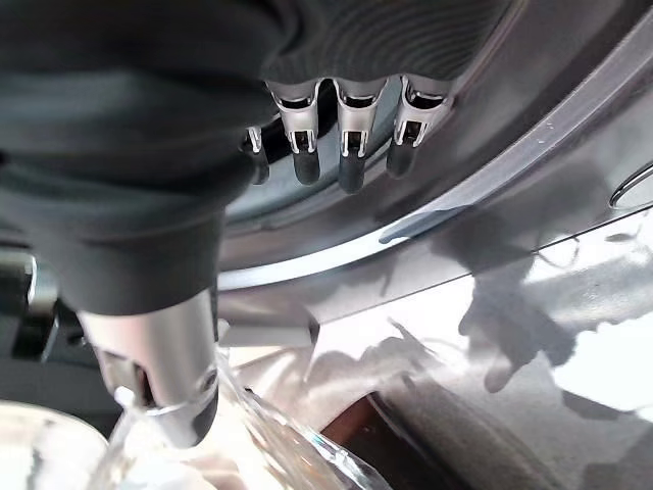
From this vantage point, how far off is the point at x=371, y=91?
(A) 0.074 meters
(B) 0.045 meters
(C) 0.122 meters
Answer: (C) 0.122 meters
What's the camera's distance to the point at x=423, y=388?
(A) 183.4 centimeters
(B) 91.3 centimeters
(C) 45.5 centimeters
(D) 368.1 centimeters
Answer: (C) 45.5 centimeters
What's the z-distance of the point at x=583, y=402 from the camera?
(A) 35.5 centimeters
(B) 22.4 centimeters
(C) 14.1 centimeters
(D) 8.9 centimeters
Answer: (A) 35.5 centimeters
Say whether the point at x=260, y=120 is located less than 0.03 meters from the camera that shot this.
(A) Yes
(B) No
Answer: (B) No
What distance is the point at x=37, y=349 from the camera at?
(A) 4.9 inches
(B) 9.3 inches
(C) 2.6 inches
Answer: (B) 9.3 inches
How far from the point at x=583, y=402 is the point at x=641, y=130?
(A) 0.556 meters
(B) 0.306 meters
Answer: (B) 0.306 meters
